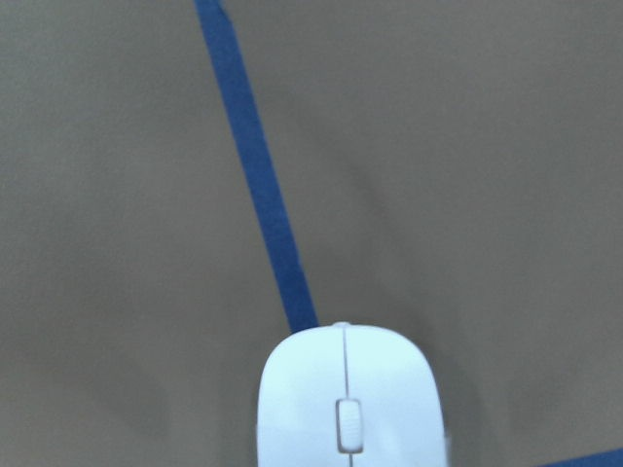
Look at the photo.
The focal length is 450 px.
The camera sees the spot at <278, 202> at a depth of fifteen centimetres.
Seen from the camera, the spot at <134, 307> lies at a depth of sixteen centimetres.
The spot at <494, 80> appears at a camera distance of fifteen centimetres.
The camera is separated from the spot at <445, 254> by fifteen centimetres.
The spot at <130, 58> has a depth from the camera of fifteen centimetres.
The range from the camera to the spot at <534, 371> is sixteen centimetres.
